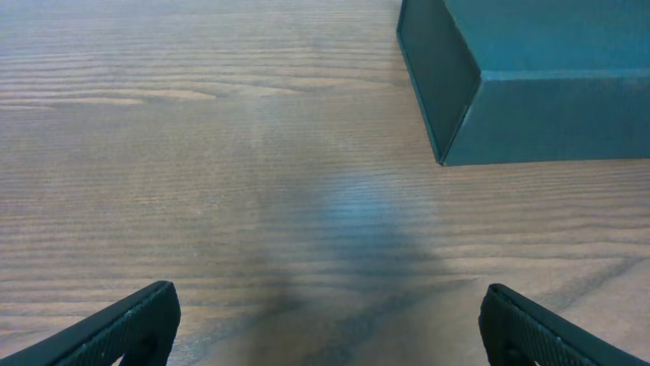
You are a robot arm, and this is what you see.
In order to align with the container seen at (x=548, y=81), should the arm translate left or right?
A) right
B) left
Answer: A
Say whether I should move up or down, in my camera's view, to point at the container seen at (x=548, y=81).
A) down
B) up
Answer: B
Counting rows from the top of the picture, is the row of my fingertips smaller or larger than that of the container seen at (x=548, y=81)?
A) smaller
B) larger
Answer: B
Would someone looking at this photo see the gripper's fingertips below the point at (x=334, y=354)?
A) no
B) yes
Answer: A
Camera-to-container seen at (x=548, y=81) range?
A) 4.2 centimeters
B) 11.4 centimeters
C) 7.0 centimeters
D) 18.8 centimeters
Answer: D
